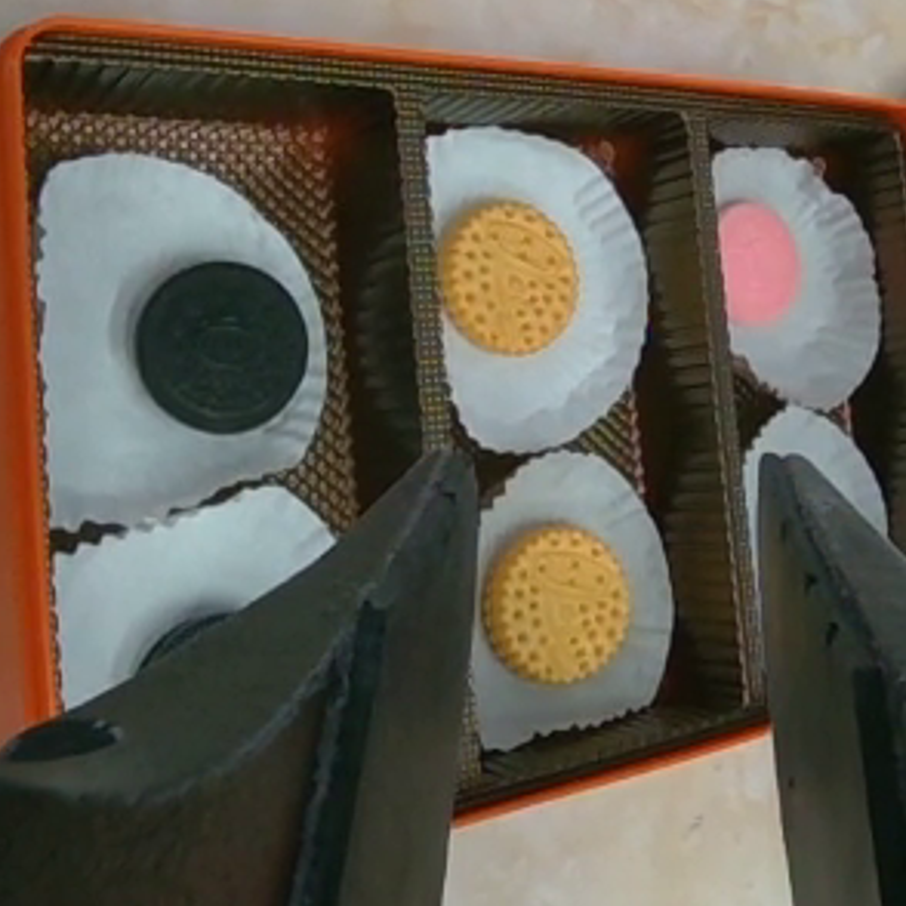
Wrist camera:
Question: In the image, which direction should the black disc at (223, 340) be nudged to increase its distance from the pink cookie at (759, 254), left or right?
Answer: left

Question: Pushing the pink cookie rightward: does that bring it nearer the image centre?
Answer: no

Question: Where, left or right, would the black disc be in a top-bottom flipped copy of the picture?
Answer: left

